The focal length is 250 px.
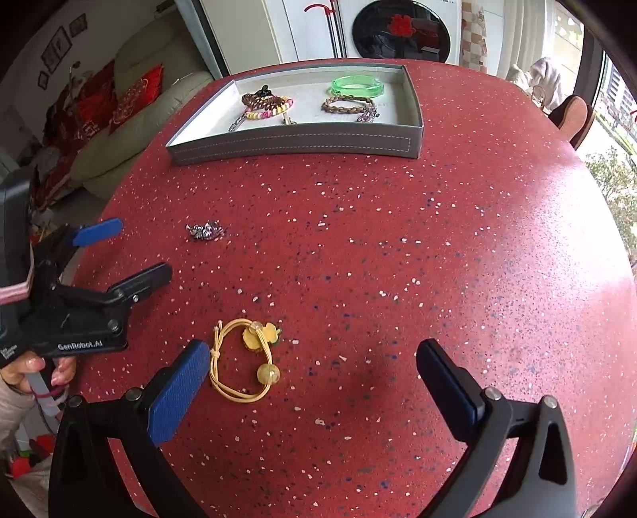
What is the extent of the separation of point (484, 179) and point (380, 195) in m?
0.11

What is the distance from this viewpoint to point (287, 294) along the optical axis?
6.43 inches

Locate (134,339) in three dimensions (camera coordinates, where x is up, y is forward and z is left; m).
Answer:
(-0.060, 0.170, 0.158)

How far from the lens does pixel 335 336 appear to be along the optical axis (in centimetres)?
14.5

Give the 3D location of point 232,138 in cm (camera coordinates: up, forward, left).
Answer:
(13.8, 21.6, 8.2)

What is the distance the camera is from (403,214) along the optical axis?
0.17 meters

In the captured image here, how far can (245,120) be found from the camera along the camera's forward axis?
0.913 feet

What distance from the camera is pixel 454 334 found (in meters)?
0.13

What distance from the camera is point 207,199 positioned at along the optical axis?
0.22 m

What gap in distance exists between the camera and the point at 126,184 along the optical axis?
0.992 ft

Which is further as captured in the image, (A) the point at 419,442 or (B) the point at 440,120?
(B) the point at 440,120

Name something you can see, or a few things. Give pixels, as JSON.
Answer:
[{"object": "yellow hair tie", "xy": [246, 359]}]

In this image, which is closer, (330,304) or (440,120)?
(330,304)

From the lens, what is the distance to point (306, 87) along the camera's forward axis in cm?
30.4

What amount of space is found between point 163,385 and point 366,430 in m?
0.11

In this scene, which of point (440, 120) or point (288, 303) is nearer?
point (288, 303)

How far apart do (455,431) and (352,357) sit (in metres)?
0.08

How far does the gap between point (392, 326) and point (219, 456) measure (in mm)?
144
